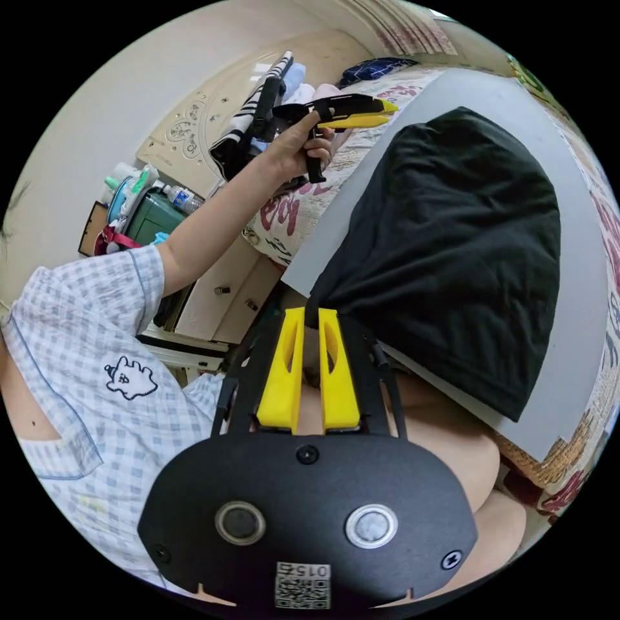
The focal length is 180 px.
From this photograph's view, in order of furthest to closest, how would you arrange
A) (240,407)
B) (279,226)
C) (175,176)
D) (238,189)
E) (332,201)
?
(175,176)
(279,226)
(332,201)
(238,189)
(240,407)

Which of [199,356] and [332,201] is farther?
[199,356]

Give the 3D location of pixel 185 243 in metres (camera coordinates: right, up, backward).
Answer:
(-0.197, 0.111, -0.233)

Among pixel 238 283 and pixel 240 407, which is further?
pixel 238 283

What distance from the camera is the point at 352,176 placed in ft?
0.987

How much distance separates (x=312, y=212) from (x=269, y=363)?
352 mm

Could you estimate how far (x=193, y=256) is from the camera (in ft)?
0.810

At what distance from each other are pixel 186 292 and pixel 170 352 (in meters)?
0.450

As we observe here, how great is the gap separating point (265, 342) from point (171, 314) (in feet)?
2.935

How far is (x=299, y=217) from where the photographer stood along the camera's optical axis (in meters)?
0.365

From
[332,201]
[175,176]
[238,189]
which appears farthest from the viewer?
[175,176]

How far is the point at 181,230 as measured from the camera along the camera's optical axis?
0.752ft

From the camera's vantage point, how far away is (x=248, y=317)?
947mm

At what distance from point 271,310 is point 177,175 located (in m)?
1.003

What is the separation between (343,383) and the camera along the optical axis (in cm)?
7.1

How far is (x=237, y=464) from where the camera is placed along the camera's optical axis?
4.0 centimetres

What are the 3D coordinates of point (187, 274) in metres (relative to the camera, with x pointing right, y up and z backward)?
(-0.207, 0.067, -0.260)

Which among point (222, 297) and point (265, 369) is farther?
point (222, 297)

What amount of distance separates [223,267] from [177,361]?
662 millimetres

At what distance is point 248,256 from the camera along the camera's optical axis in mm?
750

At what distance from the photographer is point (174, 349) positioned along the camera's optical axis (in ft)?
2.866

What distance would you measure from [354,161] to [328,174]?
74 mm

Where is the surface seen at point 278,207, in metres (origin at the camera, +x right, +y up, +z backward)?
(-0.085, 0.278, -0.426)
